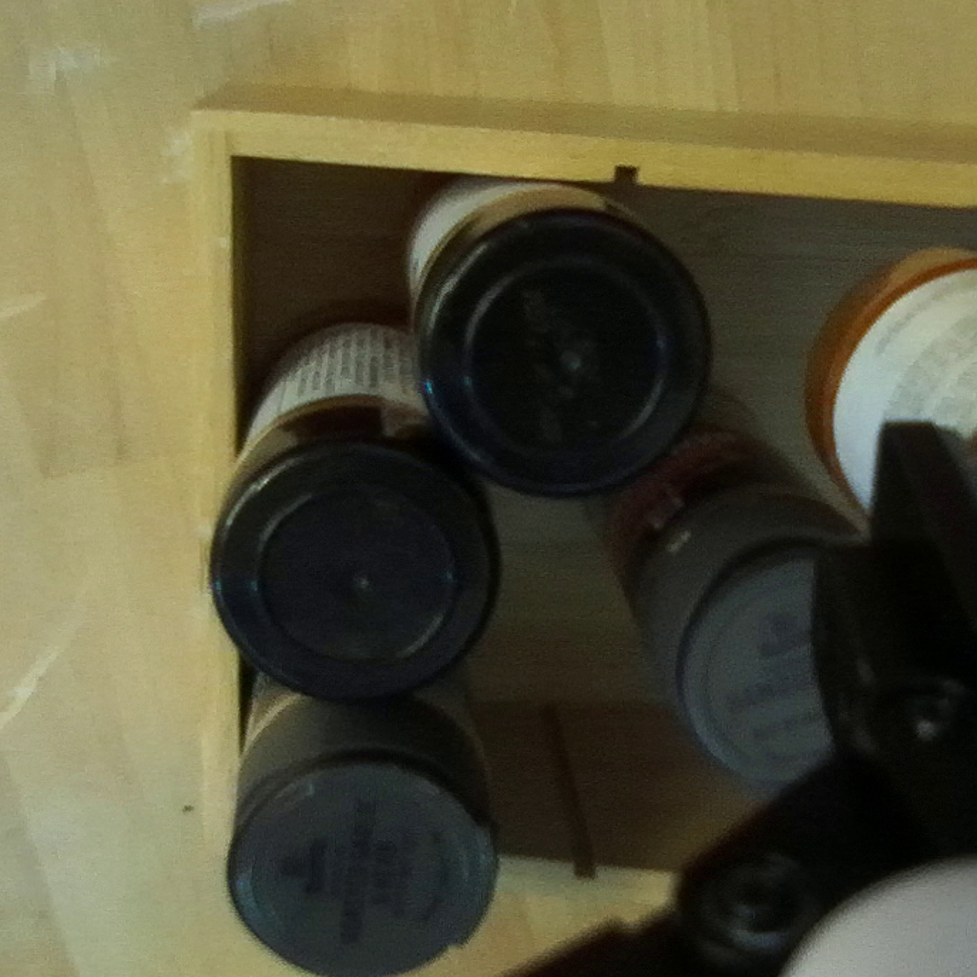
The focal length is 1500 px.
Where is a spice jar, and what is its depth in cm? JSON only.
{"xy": [361, 870], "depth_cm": 23.9}
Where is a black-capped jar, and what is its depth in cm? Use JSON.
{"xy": [560, 315], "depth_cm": 21.9}
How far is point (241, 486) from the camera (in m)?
0.231
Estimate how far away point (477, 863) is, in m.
0.243
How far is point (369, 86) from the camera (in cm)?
32.0
